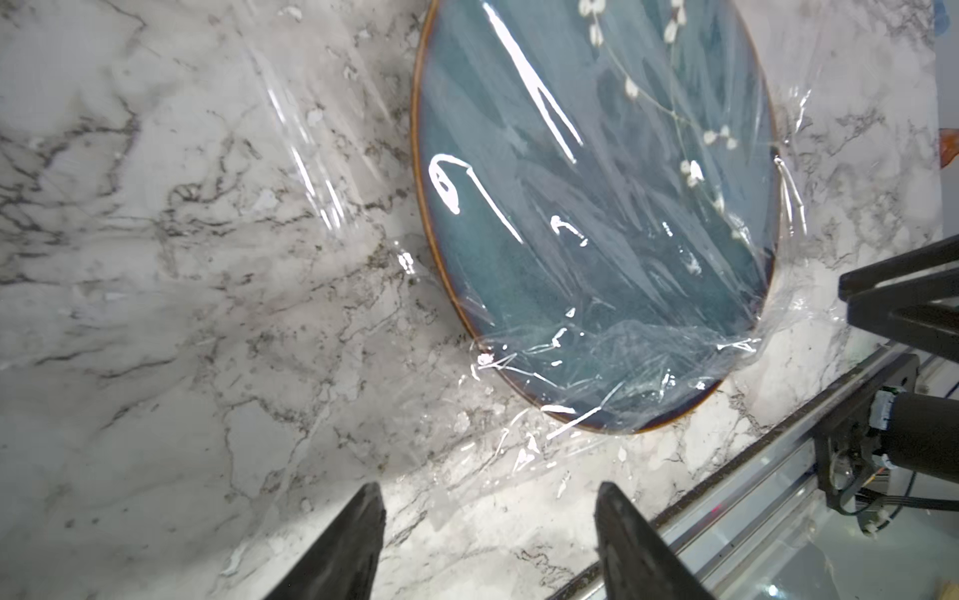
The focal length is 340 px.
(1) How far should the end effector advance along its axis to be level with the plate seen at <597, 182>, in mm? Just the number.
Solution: 99
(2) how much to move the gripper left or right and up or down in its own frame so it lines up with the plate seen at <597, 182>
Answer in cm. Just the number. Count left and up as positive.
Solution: -5.2, 6.6
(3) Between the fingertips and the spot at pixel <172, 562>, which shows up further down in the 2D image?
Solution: the spot at pixel <172, 562>
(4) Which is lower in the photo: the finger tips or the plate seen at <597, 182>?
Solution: the finger tips
